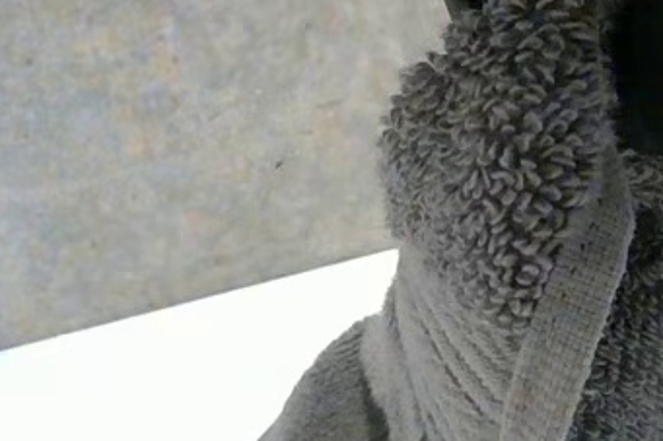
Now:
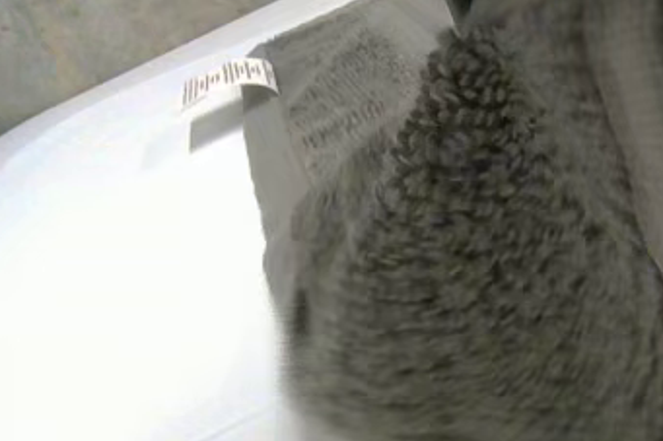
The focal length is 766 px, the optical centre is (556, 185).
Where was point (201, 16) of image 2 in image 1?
[107, 306]
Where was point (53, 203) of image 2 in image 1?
out of view
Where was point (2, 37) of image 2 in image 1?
out of view
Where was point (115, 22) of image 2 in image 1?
[19, 298]
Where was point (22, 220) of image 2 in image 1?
out of view
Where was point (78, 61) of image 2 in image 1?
out of view
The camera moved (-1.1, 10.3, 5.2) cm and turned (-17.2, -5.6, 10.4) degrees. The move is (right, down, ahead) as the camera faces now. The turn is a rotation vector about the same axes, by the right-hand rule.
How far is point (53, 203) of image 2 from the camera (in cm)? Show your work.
Match in image 1: out of view, so can't triangulate
Depth by eye ≈ 41.2 cm
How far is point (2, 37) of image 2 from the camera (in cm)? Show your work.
Match in image 1: out of view, so can't triangulate
Depth by eye ≈ 58.6 cm
